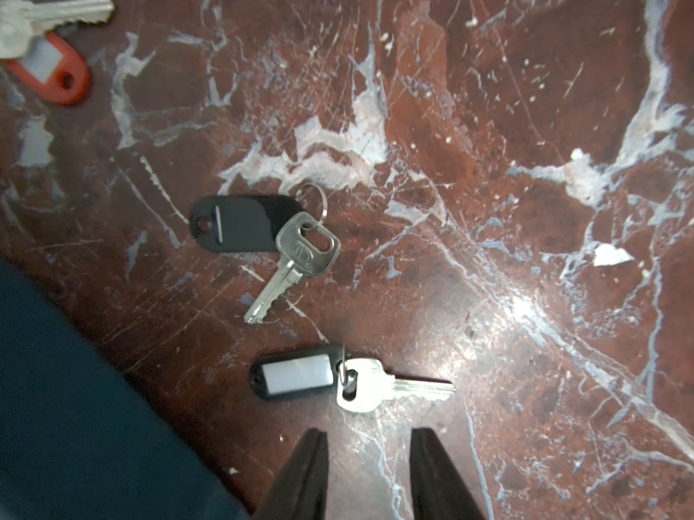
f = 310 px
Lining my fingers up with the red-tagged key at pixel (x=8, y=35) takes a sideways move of 14.0 cm to the left.
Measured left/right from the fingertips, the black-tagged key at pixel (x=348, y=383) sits 0.9 cm to the left.
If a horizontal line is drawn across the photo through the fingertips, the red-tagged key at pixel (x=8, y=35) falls above it.
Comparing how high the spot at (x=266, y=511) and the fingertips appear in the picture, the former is lower.
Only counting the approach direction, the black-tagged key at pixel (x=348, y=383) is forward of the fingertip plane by 3.9 cm.
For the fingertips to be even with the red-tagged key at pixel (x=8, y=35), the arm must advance 8.3 cm.
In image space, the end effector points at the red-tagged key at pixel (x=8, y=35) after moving up.
